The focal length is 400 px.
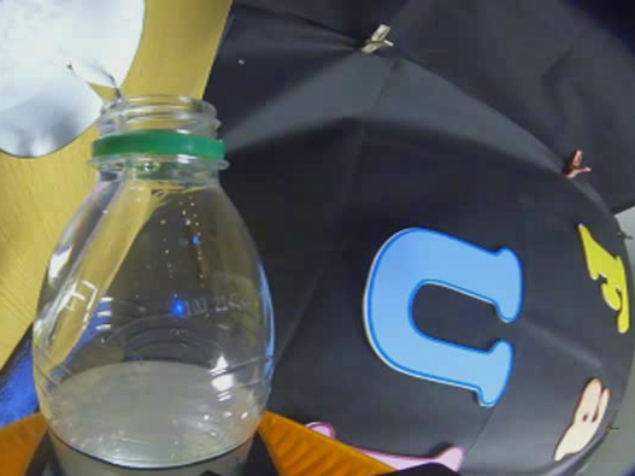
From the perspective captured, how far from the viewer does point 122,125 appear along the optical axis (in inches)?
3.51

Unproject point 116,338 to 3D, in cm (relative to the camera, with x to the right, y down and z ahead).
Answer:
(-4.4, 2.5, 7.7)

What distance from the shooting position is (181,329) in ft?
0.271

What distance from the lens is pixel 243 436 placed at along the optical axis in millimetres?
97

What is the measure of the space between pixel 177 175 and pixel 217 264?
0.026 meters

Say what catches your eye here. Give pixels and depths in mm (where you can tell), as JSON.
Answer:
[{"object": "teacup", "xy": [53, 50]}, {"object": "bottle", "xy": [156, 333], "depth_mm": 80}]

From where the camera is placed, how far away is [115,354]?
0.077 m

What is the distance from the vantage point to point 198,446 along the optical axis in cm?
8.5

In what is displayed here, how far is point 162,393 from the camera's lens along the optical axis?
0.080m

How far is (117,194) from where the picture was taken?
8.6 centimetres

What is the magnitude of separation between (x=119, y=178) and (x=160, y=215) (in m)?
0.015

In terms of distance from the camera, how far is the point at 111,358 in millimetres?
77

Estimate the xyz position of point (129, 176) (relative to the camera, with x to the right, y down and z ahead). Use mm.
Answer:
(-43, -18, 87)

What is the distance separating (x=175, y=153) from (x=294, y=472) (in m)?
0.099
